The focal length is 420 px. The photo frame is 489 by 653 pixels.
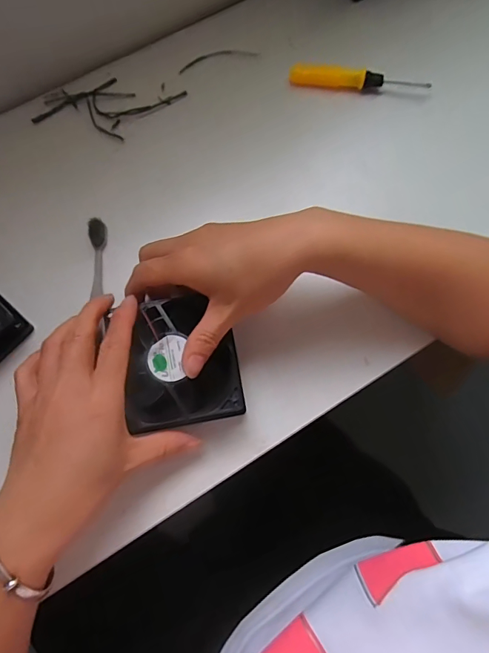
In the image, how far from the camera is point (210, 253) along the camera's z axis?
28.4cm

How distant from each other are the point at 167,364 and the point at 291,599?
0.267 metres

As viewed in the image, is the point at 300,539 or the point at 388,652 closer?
the point at 388,652

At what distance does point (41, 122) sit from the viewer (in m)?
0.404

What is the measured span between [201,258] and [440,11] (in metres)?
0.392

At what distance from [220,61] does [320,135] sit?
124mm

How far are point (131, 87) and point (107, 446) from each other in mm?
343

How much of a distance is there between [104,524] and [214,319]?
169 mm

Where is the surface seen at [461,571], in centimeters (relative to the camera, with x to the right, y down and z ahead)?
(11.9, 13.4, 23.2)

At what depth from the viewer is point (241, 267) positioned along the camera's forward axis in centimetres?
27.7

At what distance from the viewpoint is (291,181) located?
45.7 centimetres

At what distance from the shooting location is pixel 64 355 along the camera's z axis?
11.16 inches

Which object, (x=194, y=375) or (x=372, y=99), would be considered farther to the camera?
(x=372, y=99)

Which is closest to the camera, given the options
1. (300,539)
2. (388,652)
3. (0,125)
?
(388,652)

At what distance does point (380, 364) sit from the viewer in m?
0.343

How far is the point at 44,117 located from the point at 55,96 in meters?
0.024

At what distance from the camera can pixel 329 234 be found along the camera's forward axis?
273 mm

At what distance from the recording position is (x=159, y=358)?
0.310 meters

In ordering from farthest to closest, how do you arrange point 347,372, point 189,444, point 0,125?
point 0,125 → point 347,372 → point 189,444

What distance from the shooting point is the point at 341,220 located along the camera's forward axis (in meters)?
0.289

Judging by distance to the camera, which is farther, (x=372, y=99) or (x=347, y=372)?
(x=372, y=99)

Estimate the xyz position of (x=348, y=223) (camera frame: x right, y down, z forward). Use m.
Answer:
(0.071, -0.070, 0.288)

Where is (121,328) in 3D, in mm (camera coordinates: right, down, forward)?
(-87, 1, 298)
